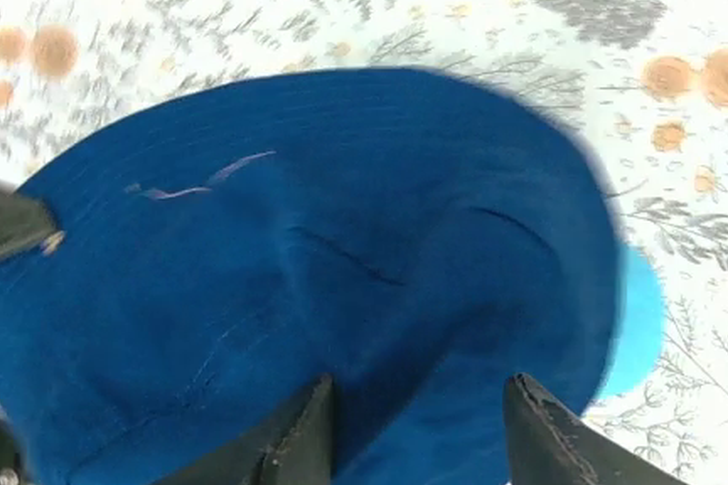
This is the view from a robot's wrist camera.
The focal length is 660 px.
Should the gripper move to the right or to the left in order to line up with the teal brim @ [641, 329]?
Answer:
Right
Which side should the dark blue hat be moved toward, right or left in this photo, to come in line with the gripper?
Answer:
Right
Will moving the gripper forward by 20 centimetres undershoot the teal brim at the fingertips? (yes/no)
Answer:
No
